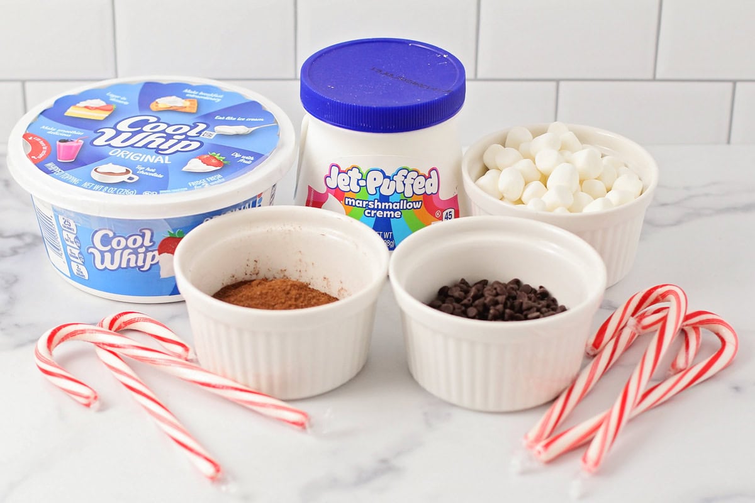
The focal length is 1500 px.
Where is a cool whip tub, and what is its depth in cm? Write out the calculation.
Position in the image: (143, 174)
Endpoints: (37, 215), (288, 120)
Size in pixels = sqrt((288 - 37)**2 + (215 - 120)**2) = 268 px
Actual size ~ 13.3 cm
Depth = focal length * actual size / size in pixels = 1500 * 13.3 / 268 = 74.4 cm
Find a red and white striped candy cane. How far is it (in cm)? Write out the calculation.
Position in the image: (159, 362)
Endpoints: (37, 344), (306, 414)
Size in pixels = sqrt((306 - 37)**2 + (414 - 344)**2) = 278 px
Actual size ~ 12.6 cm
Depth = focal length * actual size / size in pixels = 1500 * 12.6 / 278 = 68.0 cm
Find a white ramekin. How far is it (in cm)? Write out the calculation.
Position in the image: (284, 332)
Endpoints: (177, 278), (373, 313)
Size in pixels = sqrt((373 - 177)**2 + (313 - 278)**2) = 199 px
Actual size ~ 9.1 cm
Depth = focal length * actual size / size in pixels = 1500 * 9.1 / 199 = 68.6 cm
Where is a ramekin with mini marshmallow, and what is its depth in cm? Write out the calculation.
Position in the image: (565, 184)
Endpoints: (465, 155), (646, 208)
Size in pixels = sqrt((646 - 465)**2 + (208 - 155)**2) = 189 px
Actual size ~ 9.4 cm
Depth = focal length * actual size / size in pixels = 1500 * 9.4 / 189 = 74.6 cm
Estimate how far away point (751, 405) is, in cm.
67.9
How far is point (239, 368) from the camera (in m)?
0.675
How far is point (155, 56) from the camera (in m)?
0.872
